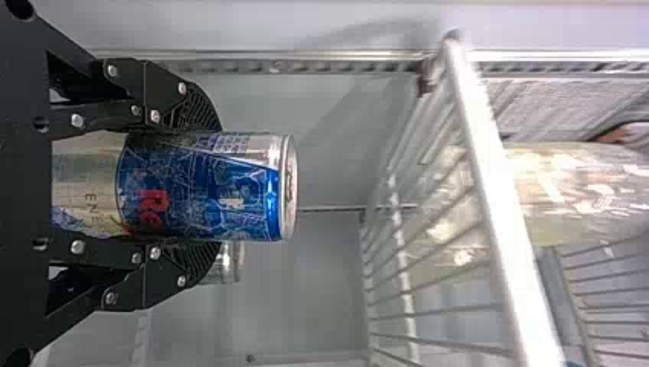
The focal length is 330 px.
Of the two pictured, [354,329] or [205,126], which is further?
[354,329]

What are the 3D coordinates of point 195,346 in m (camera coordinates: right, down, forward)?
(-0.171, 0.210, 0.420)

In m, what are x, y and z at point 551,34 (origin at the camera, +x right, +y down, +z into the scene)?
(0.130, -0.087, 0.193)

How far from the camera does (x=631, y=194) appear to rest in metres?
0.176

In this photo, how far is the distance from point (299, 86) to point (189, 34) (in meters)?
0.073

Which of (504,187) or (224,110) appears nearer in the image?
(504,187)

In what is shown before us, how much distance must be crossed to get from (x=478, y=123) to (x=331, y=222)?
1.181 ft

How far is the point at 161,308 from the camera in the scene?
1.405 ft

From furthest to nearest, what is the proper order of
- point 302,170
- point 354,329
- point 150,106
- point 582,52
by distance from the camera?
point 354,329, point 302,170, point 582,52, point 150,106

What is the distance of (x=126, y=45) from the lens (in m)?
0.184

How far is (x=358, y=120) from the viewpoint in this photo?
26.6 centimetres

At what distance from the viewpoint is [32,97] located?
0.081m

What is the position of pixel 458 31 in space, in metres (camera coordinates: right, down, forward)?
(0.065, -0.076, 0.167)

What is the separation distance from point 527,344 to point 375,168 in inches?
10.03

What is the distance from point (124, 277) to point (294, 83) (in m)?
0.152

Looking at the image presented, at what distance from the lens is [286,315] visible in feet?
1.451

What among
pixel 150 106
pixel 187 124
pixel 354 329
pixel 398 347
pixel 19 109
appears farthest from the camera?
pixel 354 329

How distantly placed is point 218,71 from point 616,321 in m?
0.513

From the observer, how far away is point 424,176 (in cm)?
21.6

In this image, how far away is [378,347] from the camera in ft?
1.258

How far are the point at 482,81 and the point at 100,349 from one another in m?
0.430

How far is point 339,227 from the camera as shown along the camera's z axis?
19.21 inches

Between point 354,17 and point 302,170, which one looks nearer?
point 354,17
